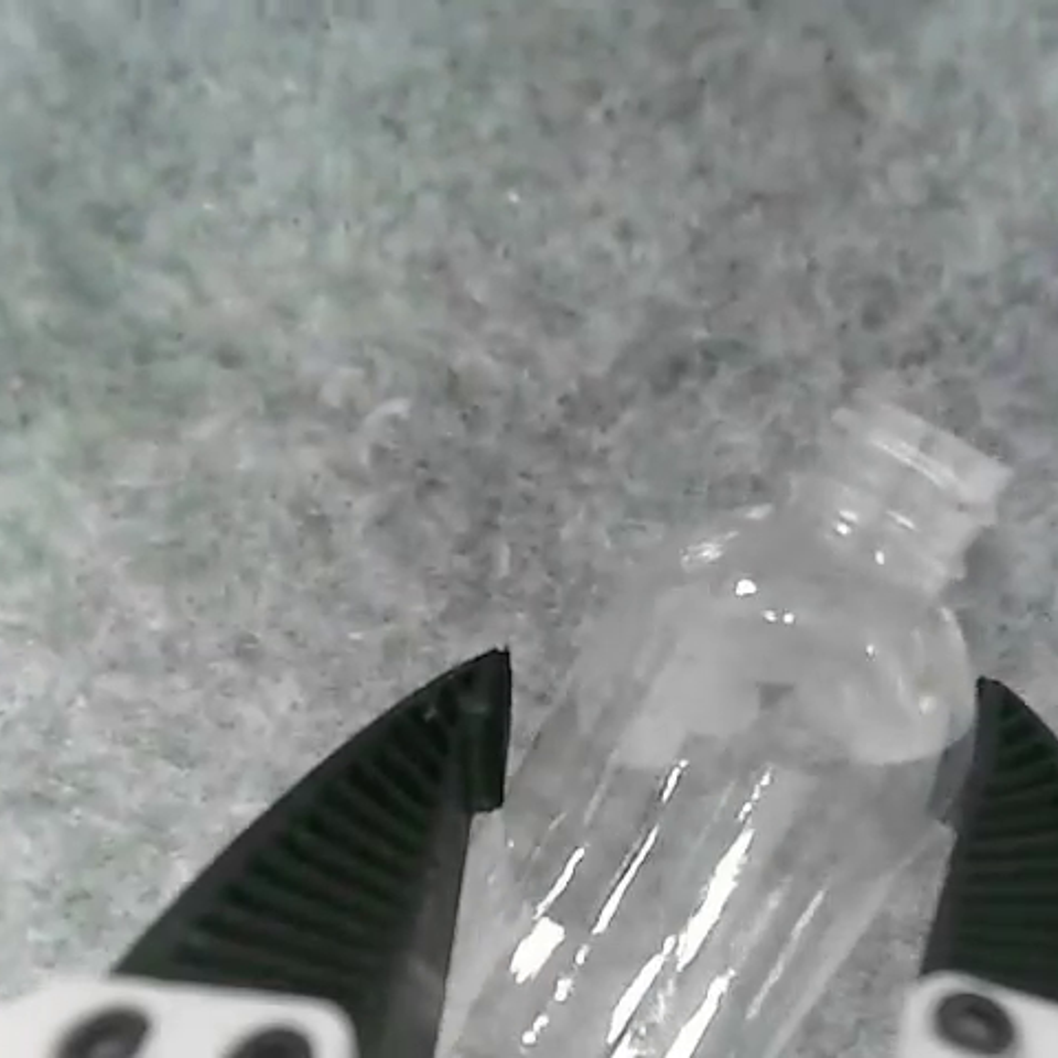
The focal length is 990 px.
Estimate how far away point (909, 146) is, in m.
0.115
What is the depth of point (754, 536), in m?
0.125
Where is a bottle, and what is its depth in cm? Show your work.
Position in the image: (730, 783)
Edge pixels: (573, 677), (907, 861)
Size in pixels = √((907 − 573)² + (861 − 677)²) = 381 px
Real size ≈ 5.0 cm
Distance from the camera = focal length × real size / size in pixels = 990 × 5.0 / 381 = 13.0 cm
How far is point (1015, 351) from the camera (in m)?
0.121
